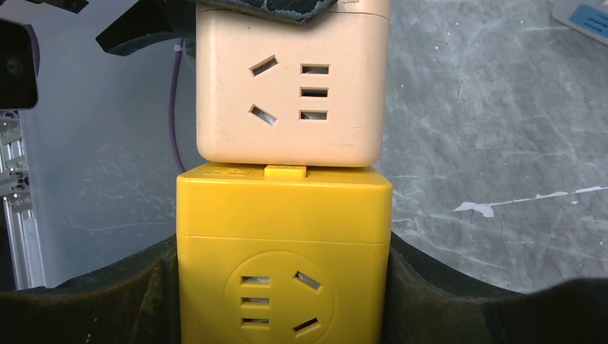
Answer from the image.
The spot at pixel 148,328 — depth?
7.6cm
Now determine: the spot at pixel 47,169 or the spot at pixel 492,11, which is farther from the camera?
the spot at pixel 47,169
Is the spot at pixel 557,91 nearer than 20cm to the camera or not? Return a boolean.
false
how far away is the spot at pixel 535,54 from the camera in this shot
28.6cm
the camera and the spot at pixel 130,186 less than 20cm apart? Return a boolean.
false
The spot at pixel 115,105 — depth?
47.2cm
